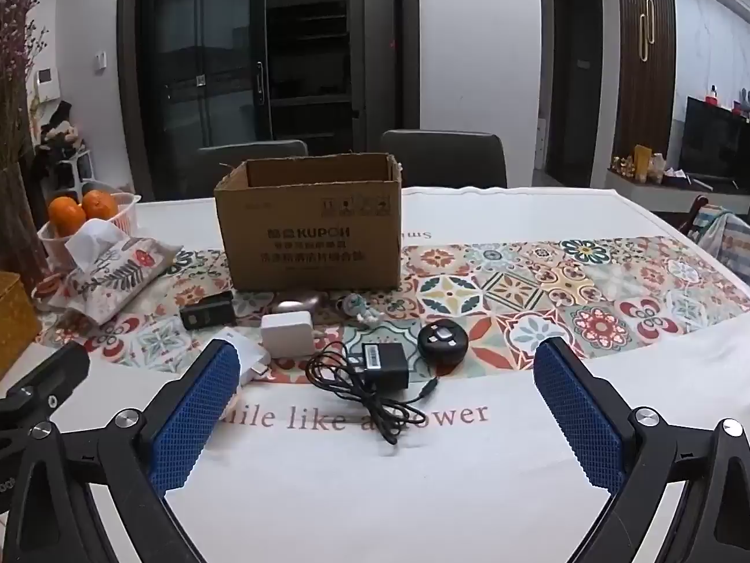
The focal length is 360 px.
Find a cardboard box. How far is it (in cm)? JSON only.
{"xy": [316, 222], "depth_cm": 42.0}
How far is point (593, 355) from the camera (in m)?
0.341
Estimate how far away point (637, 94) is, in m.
2.157
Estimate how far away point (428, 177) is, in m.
1.005
